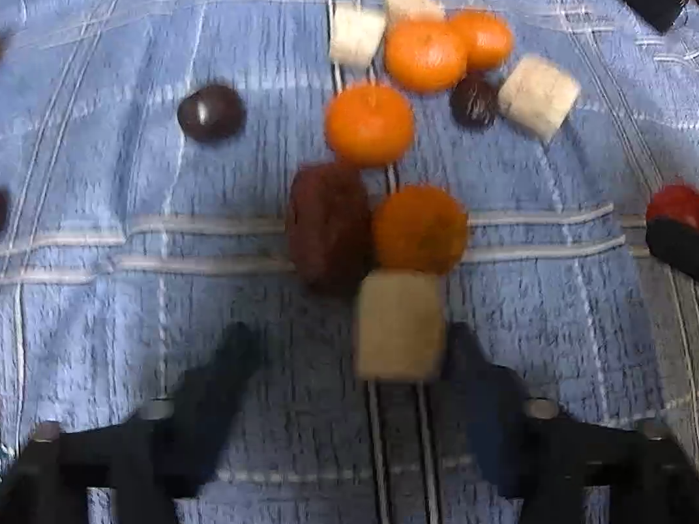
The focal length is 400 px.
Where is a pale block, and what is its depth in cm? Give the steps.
Pixel: (400, 326)
Endpoints: (398, 380), (403, 271)
Size in the image = √((403 - 398)² + (380 - 271)²) = 109 px
Physical size ≈ 3.1 cm
Distance from the camera = focal length · physical size / size in the image = 400 · 3.1 / 109 = 11.4 cm
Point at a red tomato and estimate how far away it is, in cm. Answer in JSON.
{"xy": [679, 202], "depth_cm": 11.9}
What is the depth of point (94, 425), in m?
0.104
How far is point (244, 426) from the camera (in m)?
0.113
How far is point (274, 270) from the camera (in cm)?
13.5
